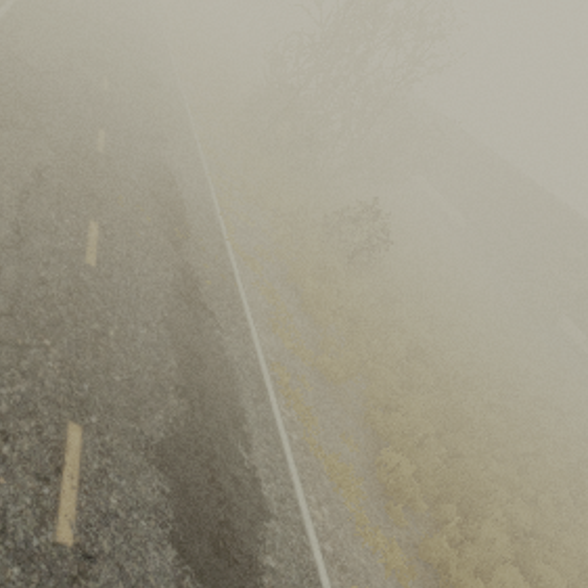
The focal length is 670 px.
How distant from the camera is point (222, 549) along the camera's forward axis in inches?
303

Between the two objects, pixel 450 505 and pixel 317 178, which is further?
pixel 317 178

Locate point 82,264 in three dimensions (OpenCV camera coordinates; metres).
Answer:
(-3.33, -0.47, 10.08)

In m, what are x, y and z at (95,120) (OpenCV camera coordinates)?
(-4.98, -4.36, 15.80)

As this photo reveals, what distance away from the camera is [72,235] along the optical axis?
1057cm

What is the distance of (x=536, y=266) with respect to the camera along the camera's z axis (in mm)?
34150

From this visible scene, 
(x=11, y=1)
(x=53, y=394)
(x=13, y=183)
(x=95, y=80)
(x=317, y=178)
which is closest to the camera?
(x=53, y=394)

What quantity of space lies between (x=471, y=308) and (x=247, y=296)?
47.6 ft

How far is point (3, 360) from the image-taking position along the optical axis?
7278mm

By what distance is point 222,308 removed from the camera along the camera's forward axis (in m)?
12.6

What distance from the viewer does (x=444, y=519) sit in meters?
12.6

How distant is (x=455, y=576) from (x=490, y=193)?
3327 centimetres

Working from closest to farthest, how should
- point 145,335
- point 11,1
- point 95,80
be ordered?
point 145,335, point 95,80, point 11,1

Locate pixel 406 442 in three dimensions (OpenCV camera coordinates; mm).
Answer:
(1973, 2718, 13606)

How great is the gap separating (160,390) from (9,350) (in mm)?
2262

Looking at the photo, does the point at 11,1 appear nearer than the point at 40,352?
No

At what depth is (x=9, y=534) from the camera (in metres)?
5.76

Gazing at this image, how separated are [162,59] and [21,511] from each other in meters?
25.8

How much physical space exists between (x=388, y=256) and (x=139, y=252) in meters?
15.9

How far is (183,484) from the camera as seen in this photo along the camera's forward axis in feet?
26.2

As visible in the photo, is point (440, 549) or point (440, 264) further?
point (440, 264)

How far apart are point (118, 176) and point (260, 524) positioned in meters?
8.28
